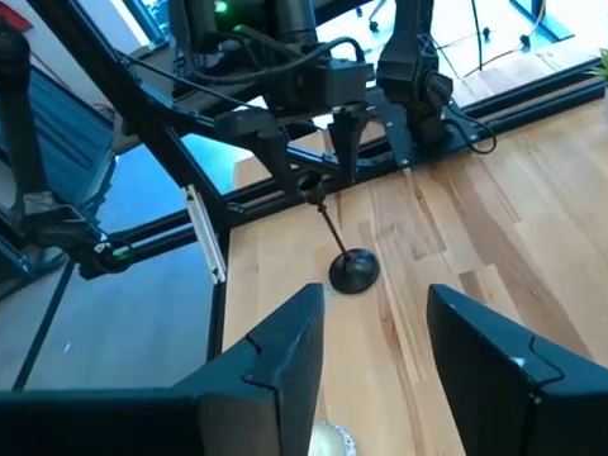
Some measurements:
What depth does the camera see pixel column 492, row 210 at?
52.4 cm
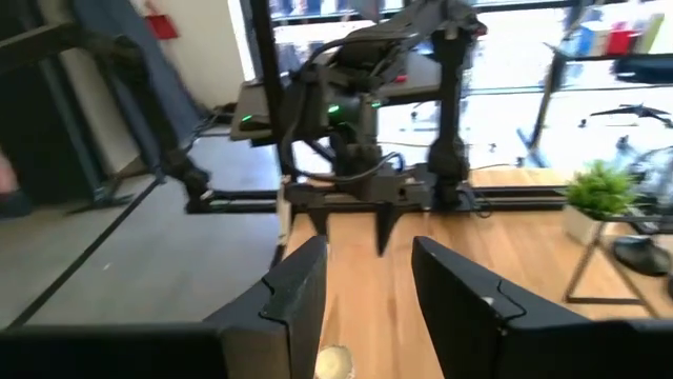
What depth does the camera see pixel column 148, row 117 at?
71.3 cm
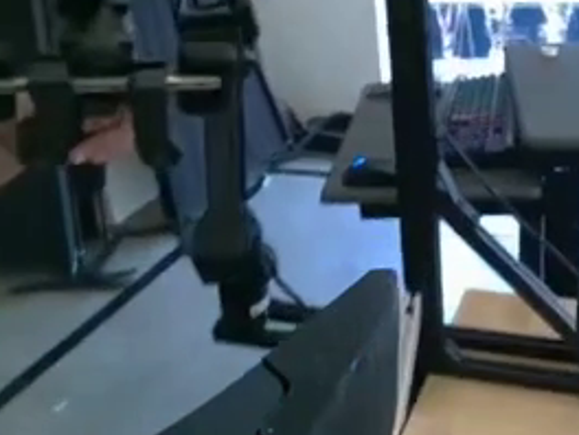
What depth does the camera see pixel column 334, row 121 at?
404.6 cm
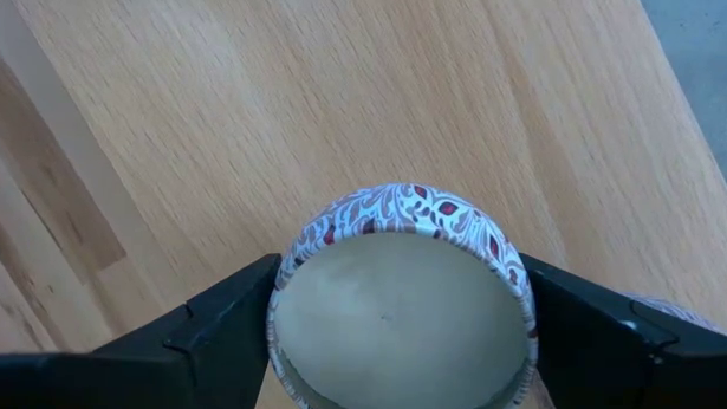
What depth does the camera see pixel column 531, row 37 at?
13.3 cm
